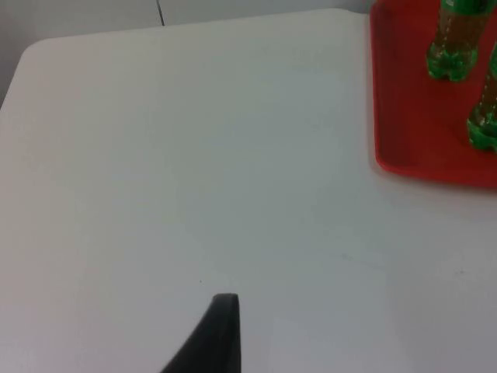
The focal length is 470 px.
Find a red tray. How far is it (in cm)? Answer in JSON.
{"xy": [422, 112], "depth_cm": 57.4}
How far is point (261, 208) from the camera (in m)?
0.500
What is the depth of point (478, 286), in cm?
42.8
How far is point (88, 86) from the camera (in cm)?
65.5
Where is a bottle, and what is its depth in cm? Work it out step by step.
Pixel: (453, 50)
Opposite edges: (437, 31), (478, 42)
Size in the image = sqrt((478 - 437)^2 + (42 - 31)^2) = 42 px
Real size ≈ 5.0 cm
Distance from the camera = focal length * real size / size in the image = 470 * 5.0 / 42 = 56.0 cm
